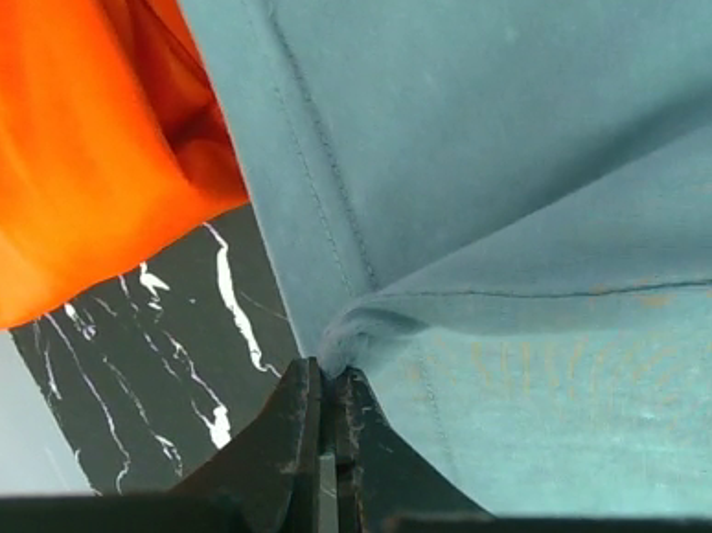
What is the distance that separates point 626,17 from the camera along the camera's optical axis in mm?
158

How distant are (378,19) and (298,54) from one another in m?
0.023

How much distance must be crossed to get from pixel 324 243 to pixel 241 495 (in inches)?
4.89

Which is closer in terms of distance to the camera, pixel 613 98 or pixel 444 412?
pixel 613 98

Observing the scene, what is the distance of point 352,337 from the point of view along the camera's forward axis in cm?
14.8

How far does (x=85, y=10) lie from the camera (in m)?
0.175

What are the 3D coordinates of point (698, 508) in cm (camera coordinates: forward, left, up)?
(19.9, -9.6, -6.8)

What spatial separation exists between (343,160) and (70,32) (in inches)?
3.00

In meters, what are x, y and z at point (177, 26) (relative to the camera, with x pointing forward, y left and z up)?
(0.195, 0.048, 0.065)

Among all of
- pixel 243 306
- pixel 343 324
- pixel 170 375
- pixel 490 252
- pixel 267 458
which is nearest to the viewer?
pixel 267 458

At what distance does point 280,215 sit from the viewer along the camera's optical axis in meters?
0.199

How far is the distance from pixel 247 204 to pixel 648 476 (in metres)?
0.146

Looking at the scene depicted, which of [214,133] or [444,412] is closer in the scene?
[214,133]

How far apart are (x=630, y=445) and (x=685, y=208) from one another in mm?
74

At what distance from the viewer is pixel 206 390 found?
282mm

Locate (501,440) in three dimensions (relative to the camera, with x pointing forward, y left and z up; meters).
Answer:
(0.223, -0.045, -0.054)

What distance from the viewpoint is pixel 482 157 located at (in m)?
0.186

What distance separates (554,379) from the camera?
20.4 cm

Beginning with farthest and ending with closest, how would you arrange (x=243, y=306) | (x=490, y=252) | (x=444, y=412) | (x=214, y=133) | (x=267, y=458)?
(x=243, y=306) > (x=444, y=412) > (x=214, y=133) > (x=490, y=252) > (x=267, y=458)

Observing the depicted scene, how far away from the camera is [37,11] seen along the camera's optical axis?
17.9 cm

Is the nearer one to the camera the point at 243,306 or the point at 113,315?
the point at 243,306

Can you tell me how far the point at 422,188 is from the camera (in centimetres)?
19.5

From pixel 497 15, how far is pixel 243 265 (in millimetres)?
118
